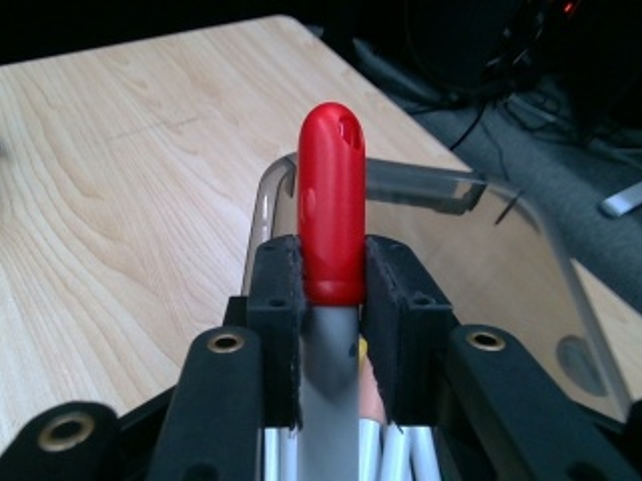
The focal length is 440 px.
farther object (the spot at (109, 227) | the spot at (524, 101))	the spot at (524, 101)
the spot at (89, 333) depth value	286 mm
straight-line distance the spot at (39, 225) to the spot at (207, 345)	333 mm
